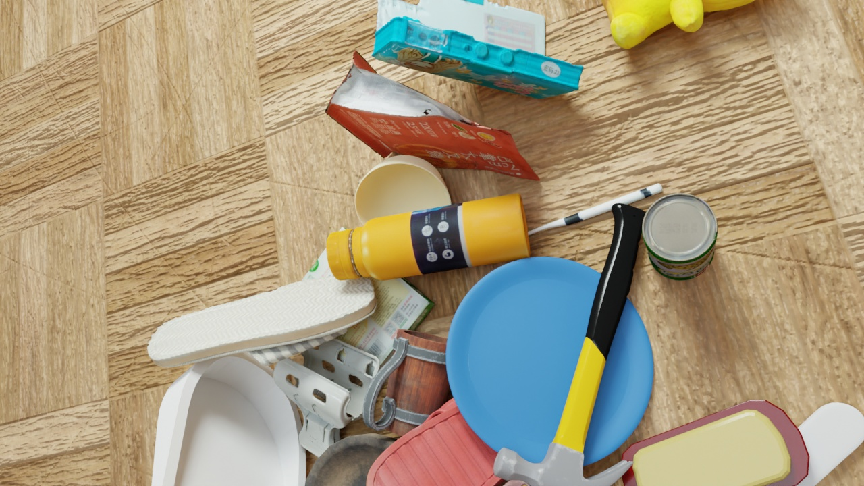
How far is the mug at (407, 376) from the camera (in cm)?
71.3
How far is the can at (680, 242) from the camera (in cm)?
62.7
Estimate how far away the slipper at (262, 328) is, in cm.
74.7
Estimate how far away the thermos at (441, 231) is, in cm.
73.1
